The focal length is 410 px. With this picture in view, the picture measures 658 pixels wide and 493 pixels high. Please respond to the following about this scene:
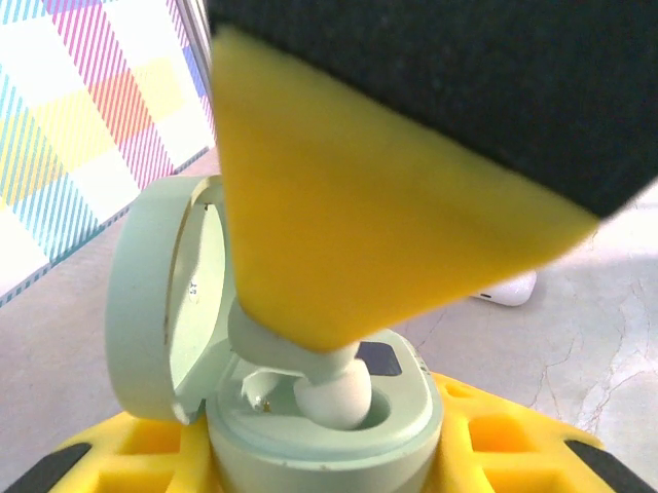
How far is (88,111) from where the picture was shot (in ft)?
1.85

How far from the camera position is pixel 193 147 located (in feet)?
2.48

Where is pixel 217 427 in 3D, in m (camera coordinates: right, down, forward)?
(-0.016, 0.028, 0.062)

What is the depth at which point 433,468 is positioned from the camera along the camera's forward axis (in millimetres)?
65

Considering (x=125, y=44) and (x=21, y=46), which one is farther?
(x=125, y=44)

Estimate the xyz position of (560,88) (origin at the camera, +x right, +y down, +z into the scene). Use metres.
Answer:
(0.016, -0.011, 0.028)

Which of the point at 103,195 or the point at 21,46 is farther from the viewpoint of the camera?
the point at 103,195

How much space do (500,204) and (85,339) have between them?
434 millimetres

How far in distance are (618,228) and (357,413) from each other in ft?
1.35

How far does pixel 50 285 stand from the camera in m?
0.47

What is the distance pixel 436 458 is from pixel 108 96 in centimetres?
67.3

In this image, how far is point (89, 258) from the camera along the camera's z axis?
0.51m

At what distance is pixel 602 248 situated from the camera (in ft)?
1.16

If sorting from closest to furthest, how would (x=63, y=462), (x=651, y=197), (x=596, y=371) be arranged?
(x=63, y=462)
(x=596, y=371)
(x=651, y=197)

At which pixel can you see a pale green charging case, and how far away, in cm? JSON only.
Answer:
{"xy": [339, 437], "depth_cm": 5.9}

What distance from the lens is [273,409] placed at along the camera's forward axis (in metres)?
0.07

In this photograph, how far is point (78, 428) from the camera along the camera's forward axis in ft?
0.98
